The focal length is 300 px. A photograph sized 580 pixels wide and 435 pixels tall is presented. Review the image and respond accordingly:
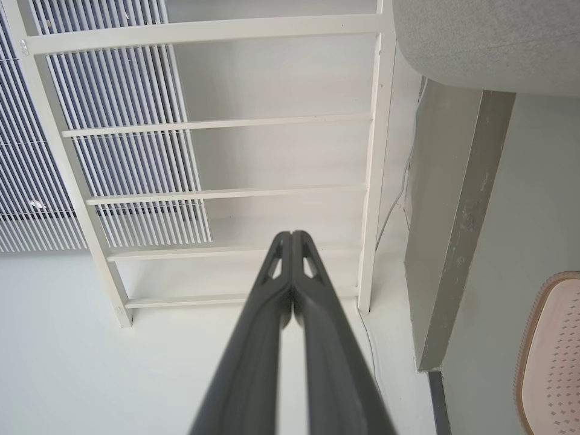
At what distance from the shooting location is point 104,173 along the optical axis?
2.658 feet

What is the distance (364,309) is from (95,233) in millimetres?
885

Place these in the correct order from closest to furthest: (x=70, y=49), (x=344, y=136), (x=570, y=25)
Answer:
(x=570, y=25) → (x=70, y=49) → (x=344, y=136)

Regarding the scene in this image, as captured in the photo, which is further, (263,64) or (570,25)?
(263,64)

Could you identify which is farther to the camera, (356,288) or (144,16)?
(356,288)

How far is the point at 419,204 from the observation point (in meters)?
0.81

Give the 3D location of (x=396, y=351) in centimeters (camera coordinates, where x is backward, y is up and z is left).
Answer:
(-102.3, -46.4, -36.6)

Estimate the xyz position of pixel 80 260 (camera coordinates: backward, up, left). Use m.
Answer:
(-0.995, -0.148, 0.723)

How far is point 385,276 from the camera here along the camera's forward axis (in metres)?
1.10

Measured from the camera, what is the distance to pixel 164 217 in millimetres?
891

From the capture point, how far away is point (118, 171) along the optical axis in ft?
2.66

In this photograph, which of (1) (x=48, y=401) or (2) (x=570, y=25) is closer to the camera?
(2) (x=570, y=25)

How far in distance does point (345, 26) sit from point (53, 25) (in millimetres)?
655

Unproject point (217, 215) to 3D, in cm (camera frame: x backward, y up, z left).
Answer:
(-98.4, 0.6, 24.0)

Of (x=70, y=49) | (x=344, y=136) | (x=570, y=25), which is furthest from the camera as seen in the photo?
(x=344, y=136)

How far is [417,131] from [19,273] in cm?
135.3

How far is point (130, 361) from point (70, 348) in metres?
0.20

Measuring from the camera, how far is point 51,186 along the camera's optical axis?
877 mm

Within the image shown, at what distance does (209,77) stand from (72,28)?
317 mm

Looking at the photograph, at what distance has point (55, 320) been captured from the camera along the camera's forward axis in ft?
3.04

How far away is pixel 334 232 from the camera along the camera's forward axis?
3.278 feet

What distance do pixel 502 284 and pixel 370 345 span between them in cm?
51.6

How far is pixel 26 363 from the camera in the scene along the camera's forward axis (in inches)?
34.66
